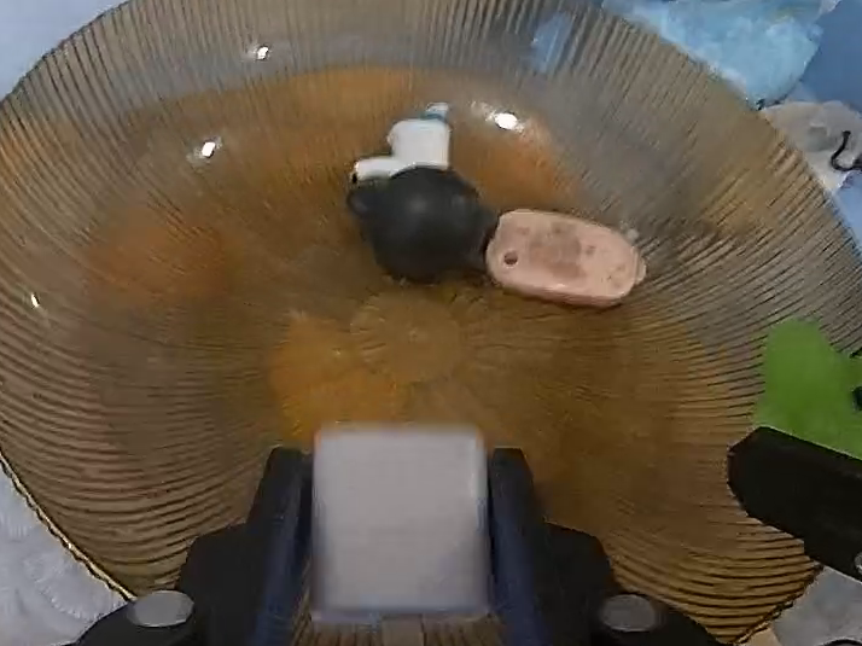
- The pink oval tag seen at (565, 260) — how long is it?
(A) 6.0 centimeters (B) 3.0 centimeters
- (A) 6.0 centimeters
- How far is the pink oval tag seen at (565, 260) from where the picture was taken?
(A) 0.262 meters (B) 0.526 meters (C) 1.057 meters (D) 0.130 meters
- (A) 0.262 meters
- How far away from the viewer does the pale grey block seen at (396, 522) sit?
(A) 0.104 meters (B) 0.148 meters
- (A) 0.104 meters
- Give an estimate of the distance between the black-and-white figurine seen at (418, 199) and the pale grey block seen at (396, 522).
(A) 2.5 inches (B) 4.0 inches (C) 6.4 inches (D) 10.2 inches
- (C) 6.4 inches
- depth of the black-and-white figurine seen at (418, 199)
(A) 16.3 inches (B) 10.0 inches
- (B) 10.0 inches
